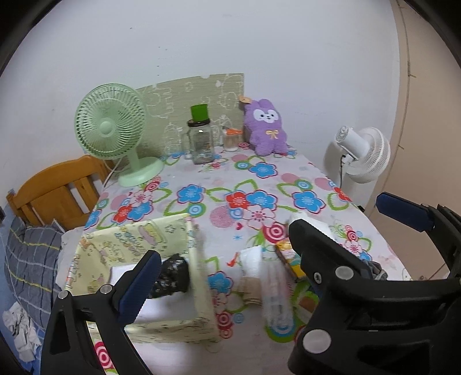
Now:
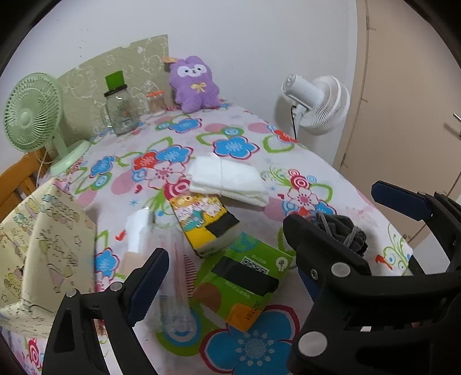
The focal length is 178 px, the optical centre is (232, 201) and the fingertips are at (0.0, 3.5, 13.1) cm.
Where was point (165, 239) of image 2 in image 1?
[270, 269]
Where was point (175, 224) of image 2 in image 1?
[276, 259]
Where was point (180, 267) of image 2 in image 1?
[283, 287]
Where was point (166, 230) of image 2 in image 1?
[269, 263]
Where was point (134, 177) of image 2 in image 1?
[232, 215]
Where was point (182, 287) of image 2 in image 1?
[286, 299]
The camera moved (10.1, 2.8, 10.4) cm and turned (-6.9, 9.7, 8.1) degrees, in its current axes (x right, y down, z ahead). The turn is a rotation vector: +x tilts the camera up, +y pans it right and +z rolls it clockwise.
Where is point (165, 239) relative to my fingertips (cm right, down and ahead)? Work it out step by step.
Match in image 1: (270, 269)
Lens distortion: too large to triangulate
Estimated depth ≈ 16.2 cm
Right of the camera ≈ -6.5 cm
Down from the camera ≈ 3.7 cm
From the fingertips = (right, down, depth) - fingertips = (-6.5, 3.7, 16.2) - (0.0, 3.5, 13.1) = (-6.5, 0.2, 3.1) cm
If I closed now, would that point be between the fingertips? no
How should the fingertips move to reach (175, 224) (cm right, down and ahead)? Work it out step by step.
Match in image 1: (276, 259)
Lens distortion: too large to triangulate
Estimated depth ≈ 19.7 cm
Right of the camera ≈ -6.6 cm
Down from the camera ≈ 2.6 cm
From the fingertips = (right, down, depth) - fingertips = (-6.6, 2.6, 19.7) - (0.0, 3.5, 13.1) = (-6.6, -0.9, 6.6) cm
If I closed now, would that point be between the fingertips? no
